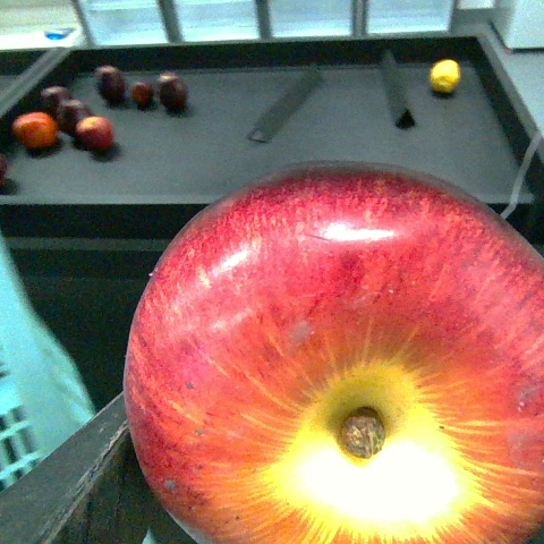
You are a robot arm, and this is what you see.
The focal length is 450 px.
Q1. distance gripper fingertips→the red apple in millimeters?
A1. 42 mm

